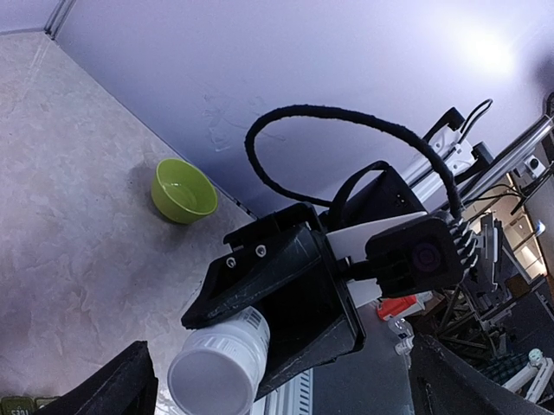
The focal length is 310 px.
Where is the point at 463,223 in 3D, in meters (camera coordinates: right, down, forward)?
(0.084, 0.007, 0.121)

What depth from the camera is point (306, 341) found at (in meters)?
0.14

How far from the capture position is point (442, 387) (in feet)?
0.23

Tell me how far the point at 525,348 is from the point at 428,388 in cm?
370.8

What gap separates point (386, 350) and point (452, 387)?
2.367ft

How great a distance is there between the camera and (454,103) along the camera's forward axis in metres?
0.57

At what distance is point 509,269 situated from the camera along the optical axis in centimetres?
311.3

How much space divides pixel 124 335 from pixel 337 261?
0.24 m

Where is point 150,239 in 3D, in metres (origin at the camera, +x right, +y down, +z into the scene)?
(-0.176, 0.043, 0.394)

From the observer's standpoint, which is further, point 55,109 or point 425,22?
point 425,22

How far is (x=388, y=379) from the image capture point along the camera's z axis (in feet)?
1.94

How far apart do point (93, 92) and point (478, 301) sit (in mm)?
4260

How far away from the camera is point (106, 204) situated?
0.37 metres

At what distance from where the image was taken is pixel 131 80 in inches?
23.46

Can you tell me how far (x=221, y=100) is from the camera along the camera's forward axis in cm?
61.3

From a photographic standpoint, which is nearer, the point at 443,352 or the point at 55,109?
the point at 443,352

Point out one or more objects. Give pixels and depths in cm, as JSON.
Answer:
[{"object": "white pill bottle", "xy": [221, 367], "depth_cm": 8.4}]
